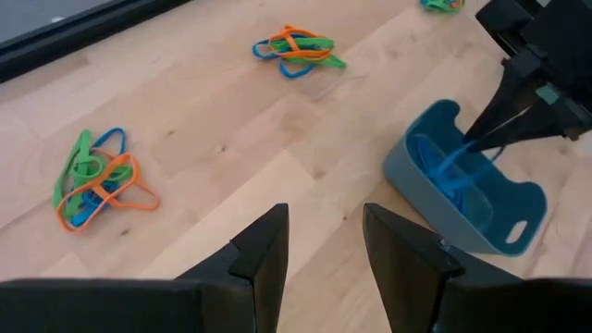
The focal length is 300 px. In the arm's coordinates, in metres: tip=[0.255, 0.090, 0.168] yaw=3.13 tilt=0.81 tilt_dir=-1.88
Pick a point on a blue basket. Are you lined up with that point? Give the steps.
Blue basket: pixel (504, 203)
Going straight down, the gripper lands at: (253, 268)
Gap right in the image ≈ 0.271 m
Gap up in the image ≈ 0.071 m
Image right, in the arm's axes = (cos(yaw), sin(yaw)) = (cos(3.13), sin(3.13)) = (-1.000, 0.012)
Image up, in the arm's axes = (-sin(yaw), cos(yaw)) = (-0.012, -1.000)
Move = gap right × image right + gap up × image up = 0.271 × (-1.000, 0.012) + 0.071 × (-0.012, -1.000) = (-0.272, -0.068) m
Goal = tip + move = (0.255, 0.090) + (-0.272, -0.068) = (-0.017, 0.022) m
Distance to move = √((-0.272)² + (-0.068)²) = 0.280 m
Lined up (within 0.02 m)? 0.280 ≥ 0.02, so no
